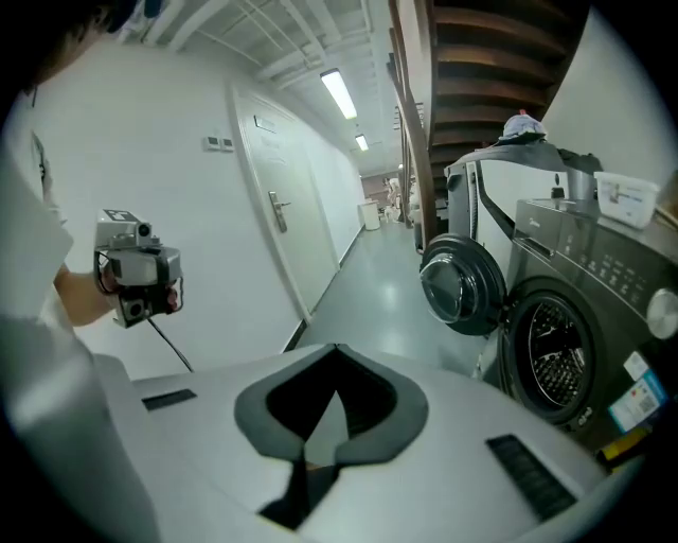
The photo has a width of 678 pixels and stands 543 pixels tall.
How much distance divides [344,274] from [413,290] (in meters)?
0.954

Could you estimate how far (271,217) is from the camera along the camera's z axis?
1.114 metres

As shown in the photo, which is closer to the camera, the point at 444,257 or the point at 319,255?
the point at 444,257

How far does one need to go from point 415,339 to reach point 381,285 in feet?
2.496

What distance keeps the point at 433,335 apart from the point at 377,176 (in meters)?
4.352

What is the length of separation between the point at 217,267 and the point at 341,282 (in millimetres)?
1408

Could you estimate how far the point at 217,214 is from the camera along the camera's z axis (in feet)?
2.297

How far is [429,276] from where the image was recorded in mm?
689

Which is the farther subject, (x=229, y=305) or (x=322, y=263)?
(x=322, y=263)

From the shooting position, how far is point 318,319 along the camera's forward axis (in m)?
1.396

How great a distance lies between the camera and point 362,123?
273.4 centimetres

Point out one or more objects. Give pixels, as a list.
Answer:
- drum (556, 360)

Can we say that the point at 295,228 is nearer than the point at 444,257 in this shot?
No

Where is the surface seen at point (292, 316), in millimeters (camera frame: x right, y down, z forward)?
(-373, 392, 1200)

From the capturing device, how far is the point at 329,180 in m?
2.394

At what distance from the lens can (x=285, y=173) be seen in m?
1.308

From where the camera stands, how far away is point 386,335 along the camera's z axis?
1.048 metres

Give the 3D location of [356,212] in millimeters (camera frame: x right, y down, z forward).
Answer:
(417, -1377, 3860)
